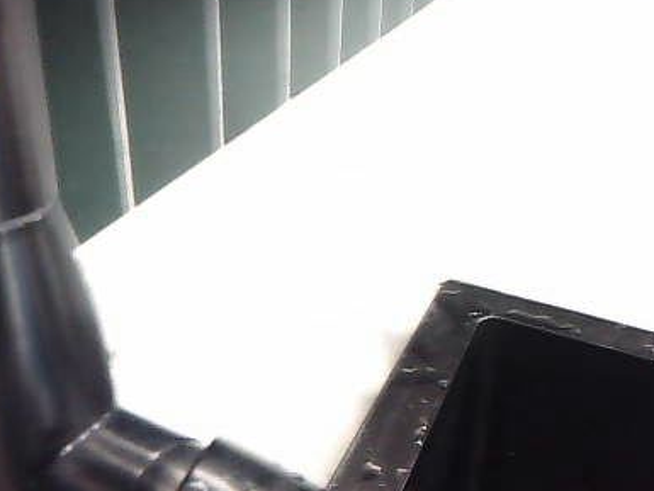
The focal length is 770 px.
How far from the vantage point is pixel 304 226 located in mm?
448

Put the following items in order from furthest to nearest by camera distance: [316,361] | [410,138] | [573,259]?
[410,138], [573,259], [316,361]

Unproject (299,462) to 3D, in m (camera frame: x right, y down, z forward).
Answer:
(-0.010, 0.082, 0.292)

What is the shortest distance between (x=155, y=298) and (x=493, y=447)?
18.6cm

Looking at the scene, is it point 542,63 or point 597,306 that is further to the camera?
point 542,63

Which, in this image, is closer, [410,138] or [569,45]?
[410,138]

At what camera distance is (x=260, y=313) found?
0.37m

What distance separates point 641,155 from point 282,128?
27.5 cm

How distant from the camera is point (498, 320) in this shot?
37.1cm

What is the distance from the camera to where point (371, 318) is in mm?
372

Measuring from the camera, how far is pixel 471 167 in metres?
0.53

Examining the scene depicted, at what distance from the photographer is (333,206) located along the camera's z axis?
471 millimetres

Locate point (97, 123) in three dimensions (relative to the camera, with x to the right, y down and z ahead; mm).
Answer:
(-94, -50, 314)

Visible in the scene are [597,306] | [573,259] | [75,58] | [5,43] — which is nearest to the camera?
[5,43]

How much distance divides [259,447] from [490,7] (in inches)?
28.20

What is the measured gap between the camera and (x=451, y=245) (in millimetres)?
436

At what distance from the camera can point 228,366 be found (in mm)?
337

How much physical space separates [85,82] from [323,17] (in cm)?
23.1

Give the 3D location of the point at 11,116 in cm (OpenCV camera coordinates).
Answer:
(-5.8, -2.4, 14.1)

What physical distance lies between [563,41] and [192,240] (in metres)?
0.57

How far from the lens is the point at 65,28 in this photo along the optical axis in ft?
0.94

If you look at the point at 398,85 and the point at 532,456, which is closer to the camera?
the point at 532,456

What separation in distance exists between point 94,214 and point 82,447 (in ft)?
0.55
